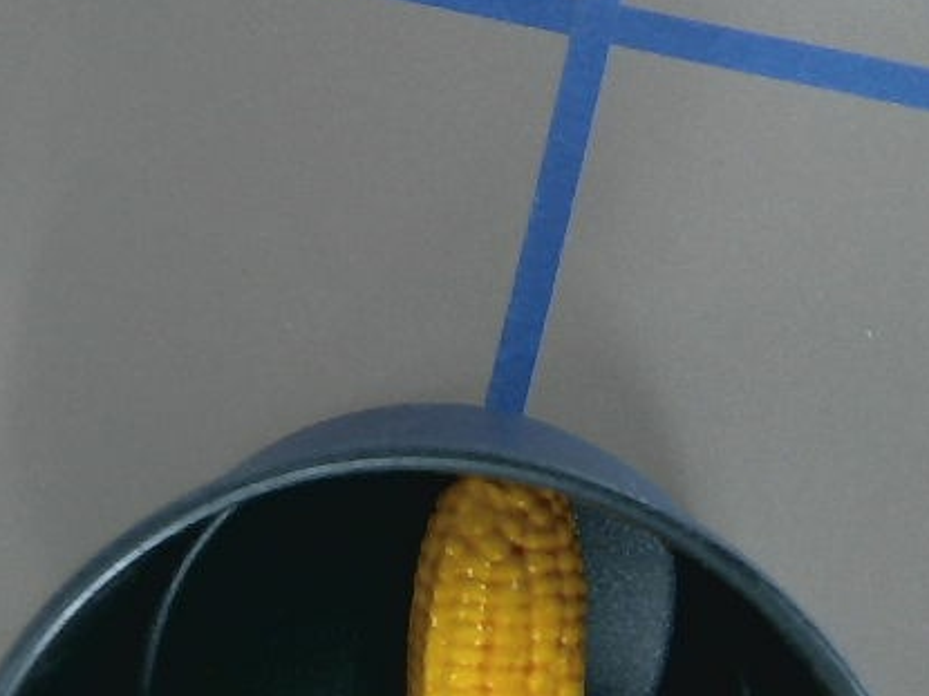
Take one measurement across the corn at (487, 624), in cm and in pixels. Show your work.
Physical span: about 3.7 cm
Edges: (411, 622), (583, 628)
Span in pixels = sqrt((583 - 411)^2 + (628 - 622)^2) = 172 px
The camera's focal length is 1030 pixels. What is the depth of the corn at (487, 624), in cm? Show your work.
Distance from the camera = focal length * physical span / span in pixels = 1030 * 3.7 / 172 = 22.2 cm
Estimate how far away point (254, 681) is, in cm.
25.3
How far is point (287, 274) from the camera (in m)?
0.262
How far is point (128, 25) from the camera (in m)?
0.265
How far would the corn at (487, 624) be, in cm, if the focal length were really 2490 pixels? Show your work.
Distance from the camera = focal length * physical span / span in pixels = 2490 * 3.7 / 172 = 53.6 cm
